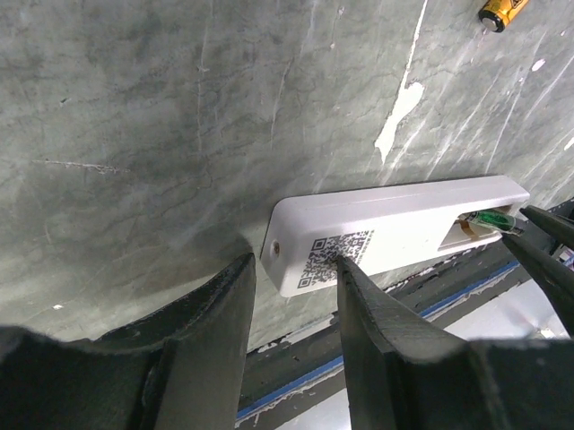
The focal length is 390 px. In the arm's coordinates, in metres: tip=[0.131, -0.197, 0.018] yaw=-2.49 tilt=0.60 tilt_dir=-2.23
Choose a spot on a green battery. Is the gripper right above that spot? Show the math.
Green battery: pixel (492, 219)
Where the gripper would land: (295, 262)
Offset right in the image ~ 0.106 m
Offset up in the image ~ -0.019 m, ignoring height (the point only appears above the landing spot because of the viewpoint)
Image right, in the arm's axes = (cos(yaw), sin(yaw)) = (cos(-2.49), sin(-2.49)) = (-0.795, -0.606)
Image up, in the arm's axes = (-sin(yaw), cos(yaw)) = (0.606, -0.795)
Move = offset right * image right + offset up * image up = 0.106 * (-0.795, -0.606) + (-0.019) * (0.606, -0.795) = (-0.096, -0.049) m
New position = tip + move = (0.131, -0.197) + (-0.096, -0.049) = (0.035, -0.246) m
Length of the move = sqrt((-0.096)**2 + (-0.049)**2) = 0.108 m
Lined up (within 0.02 m)? 0.108 >= 0.02, so no
